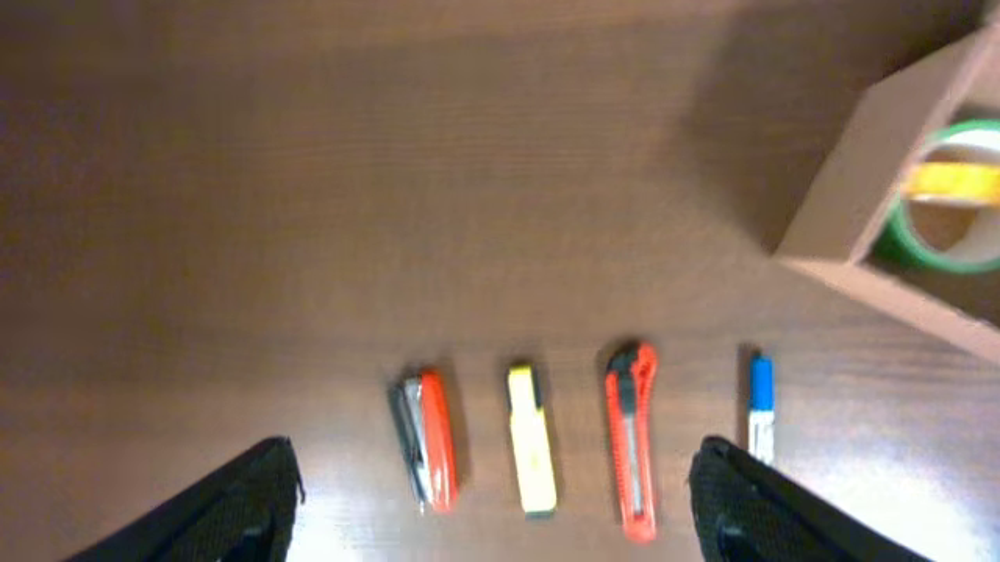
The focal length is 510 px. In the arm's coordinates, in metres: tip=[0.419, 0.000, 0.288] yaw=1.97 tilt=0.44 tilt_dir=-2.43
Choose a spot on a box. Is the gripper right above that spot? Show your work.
Box: at (942, 91)
Where the gripper would land: (554, 310)
Offset right in the picture ≈ 0.201 m
Offset up in the picture ≈ 0.128 m
Picture right, in the arm's axes = (cos(yaw), sin(yaw)) = (cos(1.97), sin(1.97)) = (-0.389, 0.921)
Picture up, in the arm's axes = (-sin(yaw), cos(yaw)) = (-0.921, -0.389)
Move = offset right × picture right + offset up × picture up = 0.201 × (-0.389, 0.921) + 0.128 × (-0.921, -0.389) = (-0.196, 0.135) m
New position = tip + move = (0.419, 0.000) + (-0.196, 0.135) = (0.223, 0.135) m
Length of the move = √((-0.196)² + 0.135²) = 0.238 m
Lined up (within 0.02 m)? 0.238 ≥ 0.02, so no
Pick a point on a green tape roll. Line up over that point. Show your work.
Green tape roll: at (971, 256)
Where the gripper would land: (554, 310)
Offset right in the picture ≈ 0.264 m
Offset up in the picture ≈ 0.044 m
Picture right, in the arm's axes = (cos(yaw), sin(yaw)) = (cos(1.97), sin(1.97)) = (-0.389, 0.921)
Picture up, in the arm's axes = (-sin(yaw), cos(yaw)) = (-0.921, -0.389)
Move = offset right × picture right + offset up × picture up = 0.264 × (-0.389, 0.921) + 0.044 × (-0.921, -0.389) = (-0.143, 0.226) m
New position = tip + move = (0.419, 0.000) + (-0.143, 0.226) = (0.276, 0.226) m
Length of the move = √((-0.143)² + 0.226²) = 0.267 m
Already lined up (within 0.02 m)? 0.267 ≥ 0.02, so no
